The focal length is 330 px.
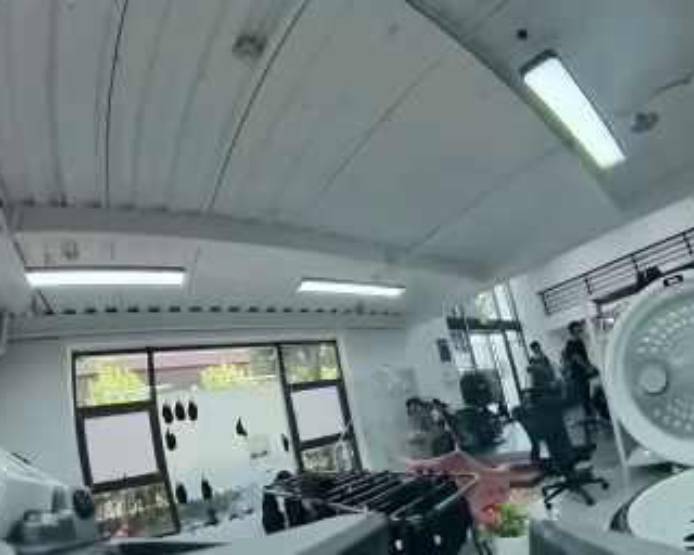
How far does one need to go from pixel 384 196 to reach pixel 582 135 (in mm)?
1540

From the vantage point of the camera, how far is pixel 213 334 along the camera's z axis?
4.284 metres

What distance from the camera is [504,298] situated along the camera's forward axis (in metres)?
4.344

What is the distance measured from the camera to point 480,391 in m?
3.994

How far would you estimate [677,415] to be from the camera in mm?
260

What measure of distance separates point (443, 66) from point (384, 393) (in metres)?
3.964

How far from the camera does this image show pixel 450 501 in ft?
2.974

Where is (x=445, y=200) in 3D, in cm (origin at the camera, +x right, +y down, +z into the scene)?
(82.9, -70.3, 285.5)

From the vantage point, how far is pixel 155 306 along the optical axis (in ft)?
12.390

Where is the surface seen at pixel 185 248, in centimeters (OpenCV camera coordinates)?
(-132.3, -27.2, 279.7)

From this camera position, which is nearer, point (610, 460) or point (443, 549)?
point (443, 549)

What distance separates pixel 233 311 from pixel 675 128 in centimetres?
504.6

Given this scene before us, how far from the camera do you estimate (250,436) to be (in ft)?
13.100

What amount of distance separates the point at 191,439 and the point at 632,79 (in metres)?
5.370

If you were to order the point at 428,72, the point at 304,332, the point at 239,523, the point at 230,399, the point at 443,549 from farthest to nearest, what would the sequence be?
the point at 304,332 > the point at 230,399 > the point at 239,523 > the point at 428,72 > the point at 443,549

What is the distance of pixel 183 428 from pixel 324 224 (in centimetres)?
292.7

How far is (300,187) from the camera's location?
255.7 cm

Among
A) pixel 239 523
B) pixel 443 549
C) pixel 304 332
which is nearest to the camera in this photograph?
pixel 443 549

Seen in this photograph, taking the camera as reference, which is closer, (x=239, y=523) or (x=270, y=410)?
(x=239, y=523)

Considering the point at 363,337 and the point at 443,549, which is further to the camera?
the point at 363,337

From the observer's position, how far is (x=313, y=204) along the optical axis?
2.774 m

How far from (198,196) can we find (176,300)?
1.782 meters

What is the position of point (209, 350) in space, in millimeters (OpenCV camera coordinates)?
(-1797, 858, 4269)
